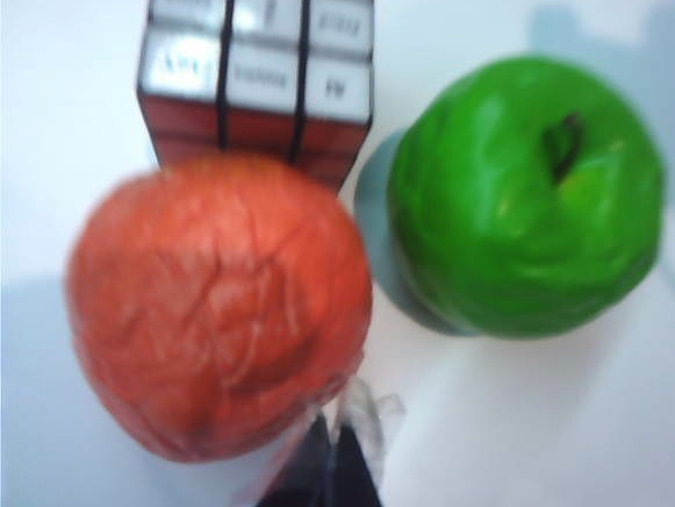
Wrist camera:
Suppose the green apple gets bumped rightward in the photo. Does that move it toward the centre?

no

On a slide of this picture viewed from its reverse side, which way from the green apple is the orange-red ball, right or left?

right

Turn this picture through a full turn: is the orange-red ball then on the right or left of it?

left

